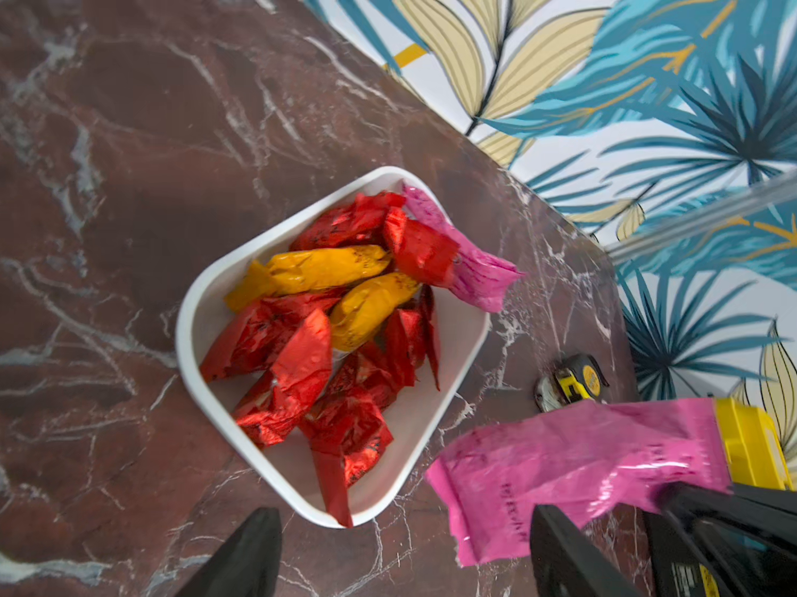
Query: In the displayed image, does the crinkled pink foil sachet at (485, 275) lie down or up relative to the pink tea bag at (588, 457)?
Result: up
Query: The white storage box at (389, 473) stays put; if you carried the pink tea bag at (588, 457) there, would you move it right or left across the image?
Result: left
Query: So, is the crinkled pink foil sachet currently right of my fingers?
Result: Yes
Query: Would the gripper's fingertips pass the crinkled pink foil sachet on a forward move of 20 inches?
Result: Yes
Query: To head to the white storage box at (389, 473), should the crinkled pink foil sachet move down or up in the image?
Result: down
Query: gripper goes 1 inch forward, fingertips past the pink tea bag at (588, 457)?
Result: No
